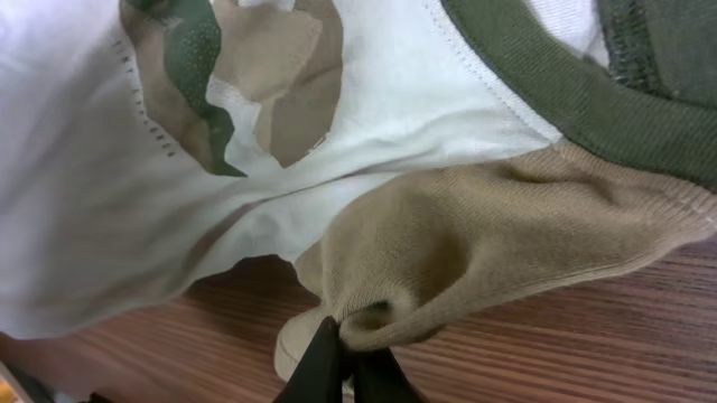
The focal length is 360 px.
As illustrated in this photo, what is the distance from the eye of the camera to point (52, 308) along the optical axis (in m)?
0.186

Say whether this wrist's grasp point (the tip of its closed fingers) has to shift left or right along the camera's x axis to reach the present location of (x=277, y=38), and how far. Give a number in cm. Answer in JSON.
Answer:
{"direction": "left", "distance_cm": 2.6}

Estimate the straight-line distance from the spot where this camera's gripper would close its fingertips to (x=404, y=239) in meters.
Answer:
0.032

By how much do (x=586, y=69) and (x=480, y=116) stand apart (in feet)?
0.091

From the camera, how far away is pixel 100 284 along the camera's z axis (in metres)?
0.188

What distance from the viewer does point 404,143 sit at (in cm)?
11.8

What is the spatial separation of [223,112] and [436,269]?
104mm

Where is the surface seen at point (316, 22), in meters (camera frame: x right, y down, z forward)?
(-0.012, -0.057, 0.116)

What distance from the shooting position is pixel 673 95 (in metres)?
0.085

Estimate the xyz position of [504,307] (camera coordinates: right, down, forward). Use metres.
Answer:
(0.055, 0.039, 0.133)

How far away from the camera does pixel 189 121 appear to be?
0.157m

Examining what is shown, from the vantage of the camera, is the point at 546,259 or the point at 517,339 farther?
the point at 517,339

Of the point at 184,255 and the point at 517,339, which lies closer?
the point at 517,339

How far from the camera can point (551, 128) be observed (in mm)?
99

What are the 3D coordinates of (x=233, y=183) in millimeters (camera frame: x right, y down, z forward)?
(-54, -8, 162)

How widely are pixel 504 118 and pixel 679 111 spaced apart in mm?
39

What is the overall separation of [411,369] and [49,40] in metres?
0.230

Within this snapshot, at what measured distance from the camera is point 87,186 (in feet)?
0.591

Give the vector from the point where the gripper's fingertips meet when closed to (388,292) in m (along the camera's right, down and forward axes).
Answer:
(0.009, -0.009, 0.006)

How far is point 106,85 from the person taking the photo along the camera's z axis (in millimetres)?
167

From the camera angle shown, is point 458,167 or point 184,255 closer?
point 458,167

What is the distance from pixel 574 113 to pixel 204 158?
0.142 m

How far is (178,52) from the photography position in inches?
5.64

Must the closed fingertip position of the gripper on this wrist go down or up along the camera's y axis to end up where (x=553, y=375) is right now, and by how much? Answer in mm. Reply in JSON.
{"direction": "down", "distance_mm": 32}

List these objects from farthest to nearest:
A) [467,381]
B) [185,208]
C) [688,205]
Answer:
[185,208] > [467,381] > [688,205]

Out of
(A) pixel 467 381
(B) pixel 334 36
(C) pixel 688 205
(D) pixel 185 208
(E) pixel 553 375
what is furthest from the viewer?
(D) pixel 185 208

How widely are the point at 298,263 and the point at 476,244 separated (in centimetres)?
8.5
